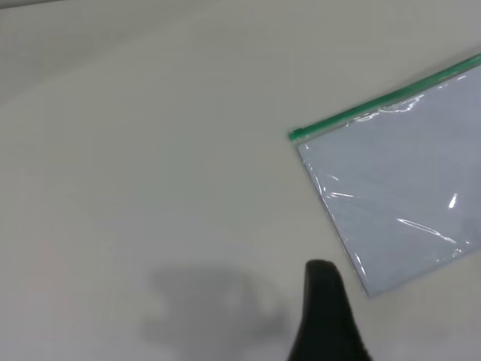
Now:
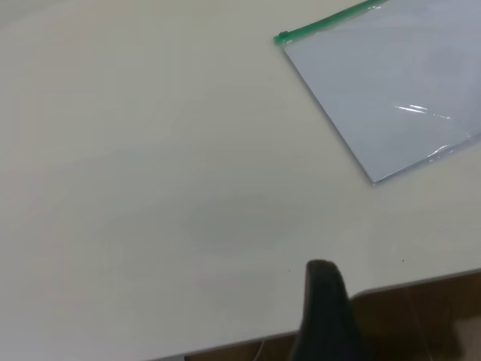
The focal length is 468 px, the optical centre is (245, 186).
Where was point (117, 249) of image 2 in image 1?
[150, 351]
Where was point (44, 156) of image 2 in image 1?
[77, 256]
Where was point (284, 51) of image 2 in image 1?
[298, 151]
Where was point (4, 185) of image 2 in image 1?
[43, 285]
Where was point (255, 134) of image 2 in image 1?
[269, 239]
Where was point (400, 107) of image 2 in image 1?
[401, 221]
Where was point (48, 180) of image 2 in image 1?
[83, 282]
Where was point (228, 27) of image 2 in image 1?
[245, 119]
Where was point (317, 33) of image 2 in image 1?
[330, 132]
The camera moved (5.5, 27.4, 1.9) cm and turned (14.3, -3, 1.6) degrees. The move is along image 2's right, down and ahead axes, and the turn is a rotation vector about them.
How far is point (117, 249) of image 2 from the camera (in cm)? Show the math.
Match in image 1: (150, 351)
Lens distortion: small
Corrected for the turn = (150, 351) rotated by (-14.3, 3, -1.6) degrees = (171, 499)
Parallax in y = 499 - 249 = 250 px
Pixels from centre = 499 - 186 = 313 px
Depth = (focal length * move down - pixels from centre * move ahead) / parallax = (468 * 27.4 - 313 * 1.9) / 250 = (12823.2 - 594.7) / 250 = 12228.5 / 250 = 48.9 cm
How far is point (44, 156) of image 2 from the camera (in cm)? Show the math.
Match in image 1: (77, 256)
Lens distortion: small
Corrected for the turn = (77, 256) rotated by (-14.3, 3, -1.6) degrees = (97, 385)
Parallax in y = 385 - 156 = 229 px
Pixels from centre = 385 - 186 = 199 px
Depth = (focal length * move down - pixels from centre * move ahead) / parallax = (468 * 27.4 - 199 * 1.9) / 229 = (12823.2 - 378.1) / 229 = 12445.1 / 229 = 54.3 cm
